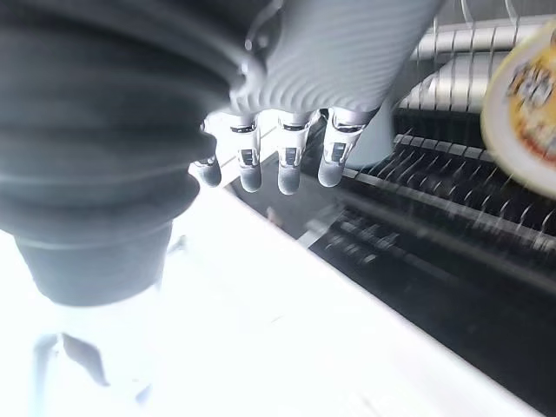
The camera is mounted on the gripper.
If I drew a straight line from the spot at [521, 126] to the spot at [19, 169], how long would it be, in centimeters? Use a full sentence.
The real-world distance between the spot at [521, 126] and the spot at [19, 169] is approximately 43.0 cm.
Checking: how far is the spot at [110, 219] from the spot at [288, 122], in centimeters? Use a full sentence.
The distance of the spot at [110, 219] from the spot at [288, 122] is about 11.5 cm.
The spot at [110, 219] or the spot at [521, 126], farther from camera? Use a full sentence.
Of the spot at [110, 219] and the spot at [521, 126], the more distant from the viewpoint is the spot at [521, 126].
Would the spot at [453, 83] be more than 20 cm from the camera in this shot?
yes
